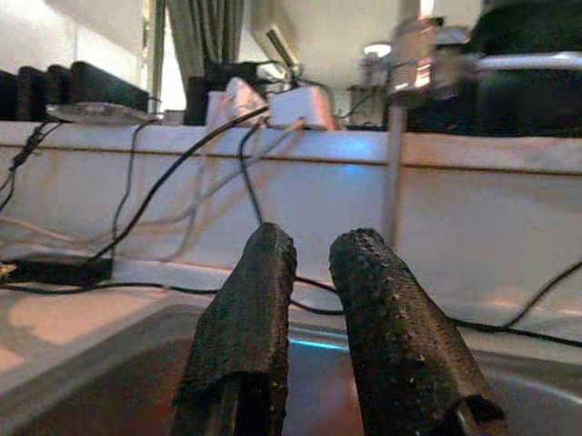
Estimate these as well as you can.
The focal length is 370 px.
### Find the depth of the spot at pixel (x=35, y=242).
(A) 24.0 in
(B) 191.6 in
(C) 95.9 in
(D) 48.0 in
(A)

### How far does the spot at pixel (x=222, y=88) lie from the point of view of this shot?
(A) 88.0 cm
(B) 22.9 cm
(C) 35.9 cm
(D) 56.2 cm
(D)

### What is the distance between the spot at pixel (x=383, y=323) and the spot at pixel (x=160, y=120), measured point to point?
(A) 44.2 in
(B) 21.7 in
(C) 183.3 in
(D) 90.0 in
(B)

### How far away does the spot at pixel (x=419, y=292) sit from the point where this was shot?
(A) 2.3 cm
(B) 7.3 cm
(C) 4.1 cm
(B)

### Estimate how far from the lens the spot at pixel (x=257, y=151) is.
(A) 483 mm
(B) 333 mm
(A)

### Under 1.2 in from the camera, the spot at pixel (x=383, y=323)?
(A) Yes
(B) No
(B)

